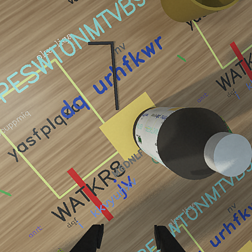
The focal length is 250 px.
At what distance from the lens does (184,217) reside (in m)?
0.352

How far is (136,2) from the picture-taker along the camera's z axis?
31.4 cm

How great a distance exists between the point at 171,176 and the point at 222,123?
0.156 m

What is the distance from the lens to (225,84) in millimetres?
348

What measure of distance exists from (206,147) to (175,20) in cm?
21.6

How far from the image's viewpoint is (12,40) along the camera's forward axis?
0.290m

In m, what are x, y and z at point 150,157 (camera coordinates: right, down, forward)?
(0.033, 0.043, 0.334)

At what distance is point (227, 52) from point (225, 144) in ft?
0.741

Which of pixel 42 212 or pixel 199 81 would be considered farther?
pixel 199 81

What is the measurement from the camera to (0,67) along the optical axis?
290 mm

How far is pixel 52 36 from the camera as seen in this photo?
0.977ft

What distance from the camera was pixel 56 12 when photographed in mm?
297

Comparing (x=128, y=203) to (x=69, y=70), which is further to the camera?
(x=128, y=203)

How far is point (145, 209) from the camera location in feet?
1.112

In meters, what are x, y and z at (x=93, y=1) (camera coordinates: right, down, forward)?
(-0.040, -0.153, 0.304)

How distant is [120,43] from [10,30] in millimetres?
129

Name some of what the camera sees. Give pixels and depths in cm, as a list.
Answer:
- hex key [113, 67]: 31.2 cm
- bottle [191, 142]: 19.1 cm
